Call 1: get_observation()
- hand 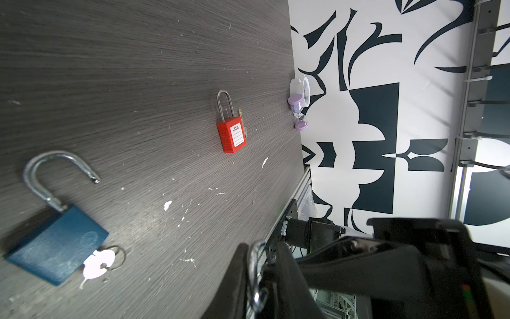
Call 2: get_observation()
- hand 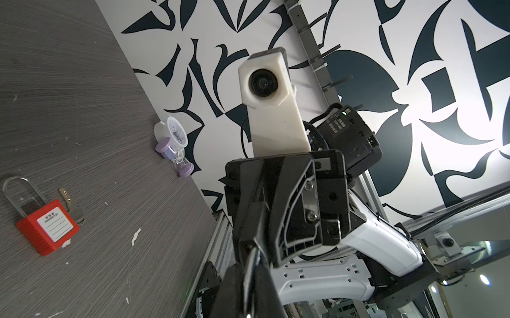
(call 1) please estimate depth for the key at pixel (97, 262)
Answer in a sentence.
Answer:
The distance from the camera to the key at pixel (97, 262) is 14.2 cm.
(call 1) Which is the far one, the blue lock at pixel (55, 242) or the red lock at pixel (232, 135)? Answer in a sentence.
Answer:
Checking the blue lock at pixel (55, 242) against the red lock at pixel (232, 135), the farther from the camera turns out to be the red lock.
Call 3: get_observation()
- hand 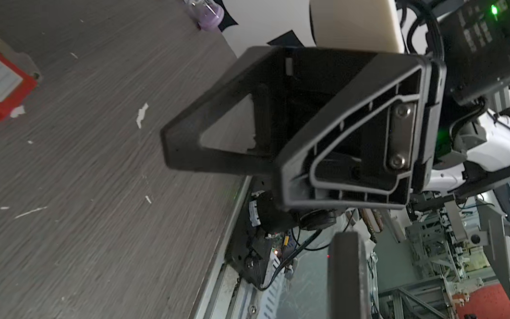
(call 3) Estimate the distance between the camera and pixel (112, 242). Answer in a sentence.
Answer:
The camera sees pixel (112, 242) at a depth of 31.6 cm.
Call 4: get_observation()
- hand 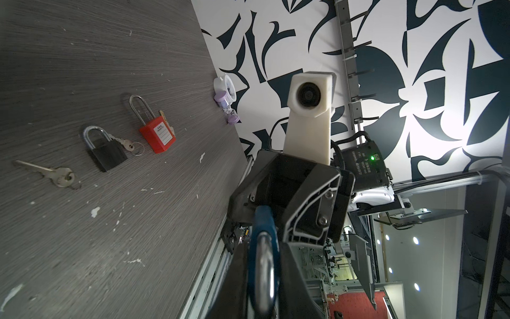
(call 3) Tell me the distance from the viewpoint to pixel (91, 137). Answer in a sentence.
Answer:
Pixel (91, 137) is at a depth of 34.1 cm.
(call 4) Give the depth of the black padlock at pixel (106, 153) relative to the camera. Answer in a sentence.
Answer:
In camera coordinates, the black padlock at pixel (106, 153) has a depth of 21.4 cm.
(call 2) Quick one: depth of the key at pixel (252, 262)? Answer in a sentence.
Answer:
Measured from the camera, the key at pixel (252, 262) is 9.7 cm away.
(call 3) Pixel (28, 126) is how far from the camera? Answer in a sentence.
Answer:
The range from the camera to pixel (28, 126) is 30.4 cm.
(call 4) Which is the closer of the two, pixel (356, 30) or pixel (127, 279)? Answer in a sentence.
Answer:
Of pixel (356, 30) and pixel (127, 279), the one in front from the camera's view is pixel (127, 279).
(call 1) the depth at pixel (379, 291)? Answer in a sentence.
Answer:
Relative to the camera, pixel (379, 291) sits at a depth of 8.4 cm.
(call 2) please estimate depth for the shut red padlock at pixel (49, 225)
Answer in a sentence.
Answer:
The z-distance from the camera to the shut red padlock at pixel (49, 225) is 24.5 cm.
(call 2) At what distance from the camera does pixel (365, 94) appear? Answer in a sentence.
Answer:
The camera is separated from pixel (365, 94) by 62.6 cm.
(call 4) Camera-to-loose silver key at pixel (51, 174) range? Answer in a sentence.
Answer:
The picture puts the loose silver key at pixel (51, 174) at a depth of 17.2 cm.
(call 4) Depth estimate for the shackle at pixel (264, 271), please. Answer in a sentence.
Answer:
The shackle at pixel (264, 271) sits 6.3 cm from the camera.
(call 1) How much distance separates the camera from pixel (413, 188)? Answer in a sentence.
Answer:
Pixel (413, 188) has a depth from the camera of 58.8 cm.
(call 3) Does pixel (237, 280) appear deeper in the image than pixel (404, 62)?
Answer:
Yes.
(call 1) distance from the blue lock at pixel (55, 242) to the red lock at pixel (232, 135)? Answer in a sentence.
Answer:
A string stretched from the blue lock at pixel (55, 242) to the red lock at pixel (232, 135) would measure 19.5 cm.
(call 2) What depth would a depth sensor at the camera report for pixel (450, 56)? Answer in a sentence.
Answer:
The depth of pixel (450, 56) is 59.2 cm.
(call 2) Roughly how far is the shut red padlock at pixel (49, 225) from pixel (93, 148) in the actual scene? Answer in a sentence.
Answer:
The segment joining the shut red padlock at pixel (49, 225) and pixel (93, 148) has a length of 15.1 cm.
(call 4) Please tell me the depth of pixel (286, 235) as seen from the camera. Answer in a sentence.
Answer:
Pixel (286, 235) appears at a camera distance of 11.4 cm.
